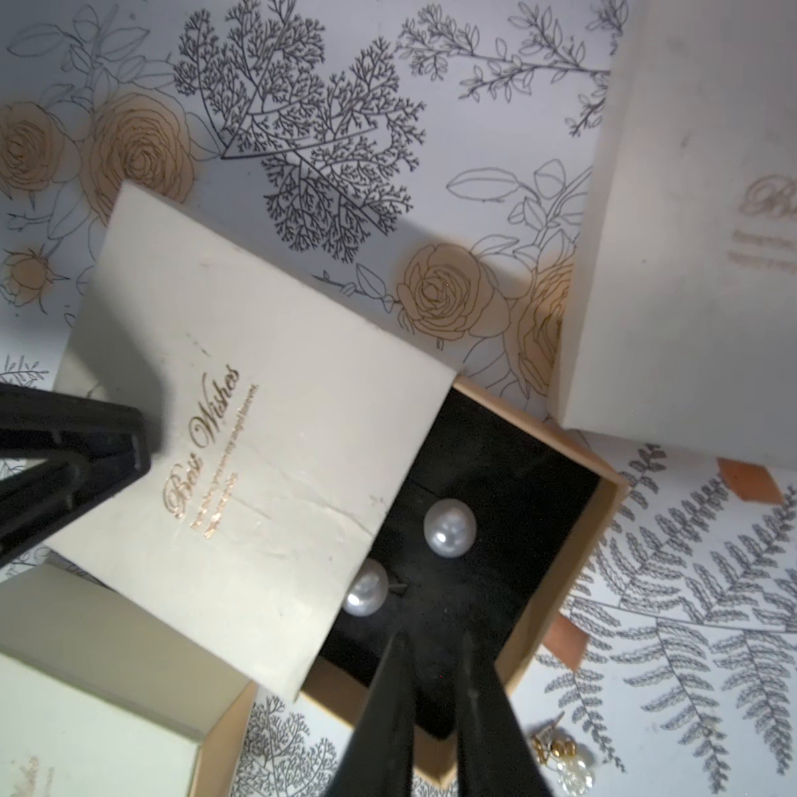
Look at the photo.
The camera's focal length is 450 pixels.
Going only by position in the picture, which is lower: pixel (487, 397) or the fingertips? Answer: the fingertips
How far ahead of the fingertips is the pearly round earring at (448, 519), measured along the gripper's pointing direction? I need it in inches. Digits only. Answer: 1.2
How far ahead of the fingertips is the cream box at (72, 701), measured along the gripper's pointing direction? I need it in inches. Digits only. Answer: 0.5
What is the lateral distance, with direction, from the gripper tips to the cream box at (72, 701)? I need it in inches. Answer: left by 4.0
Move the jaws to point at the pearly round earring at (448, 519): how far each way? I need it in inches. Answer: right by 0.2, then up by 0.4
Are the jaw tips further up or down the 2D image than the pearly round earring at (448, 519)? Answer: down
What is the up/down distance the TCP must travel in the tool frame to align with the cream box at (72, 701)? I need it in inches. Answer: down by 1.5
